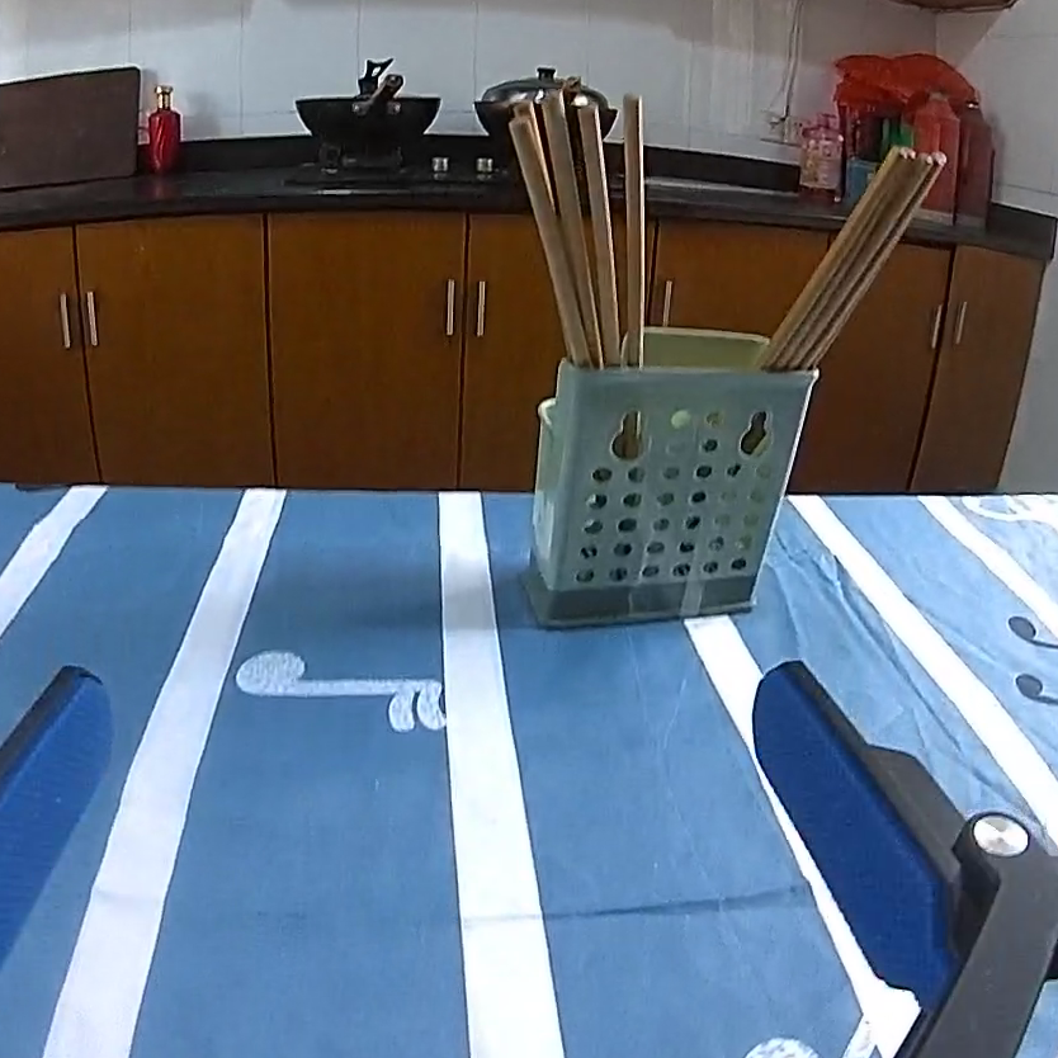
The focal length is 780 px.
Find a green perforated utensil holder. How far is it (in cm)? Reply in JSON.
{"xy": [660, 464], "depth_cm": 36.6}
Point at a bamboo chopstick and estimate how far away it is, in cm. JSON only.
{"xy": [525, 116], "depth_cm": 25.6}
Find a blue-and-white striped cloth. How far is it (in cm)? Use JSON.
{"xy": [434, 929], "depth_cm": 23.3}
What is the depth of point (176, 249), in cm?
138.6
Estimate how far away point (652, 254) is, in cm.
148.6
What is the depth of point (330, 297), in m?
1.46
